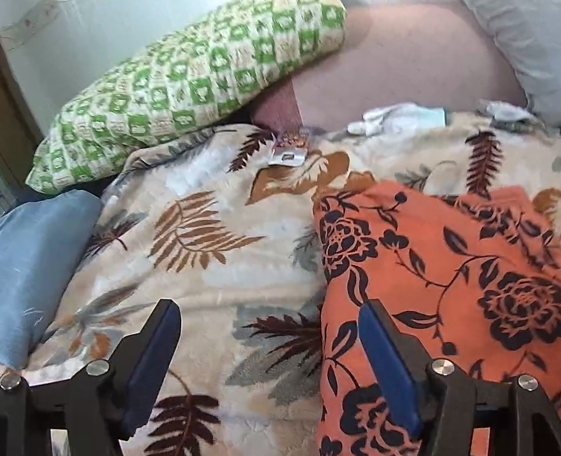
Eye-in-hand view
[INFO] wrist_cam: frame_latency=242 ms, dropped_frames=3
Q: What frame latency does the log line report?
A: The log line reports a frame latency of 242 ms.
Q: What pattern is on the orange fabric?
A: Black flowers and leafy vines
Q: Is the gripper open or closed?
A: Open, with jaws apart
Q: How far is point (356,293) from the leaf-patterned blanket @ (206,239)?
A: Around 238 millimetres, point to point.
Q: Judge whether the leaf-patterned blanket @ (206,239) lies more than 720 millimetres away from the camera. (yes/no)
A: No
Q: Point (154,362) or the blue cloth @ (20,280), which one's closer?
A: Pretty sure it's point (154,362).
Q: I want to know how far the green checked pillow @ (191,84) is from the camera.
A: Estimated at 461 millimetres.
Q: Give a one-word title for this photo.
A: Bedding
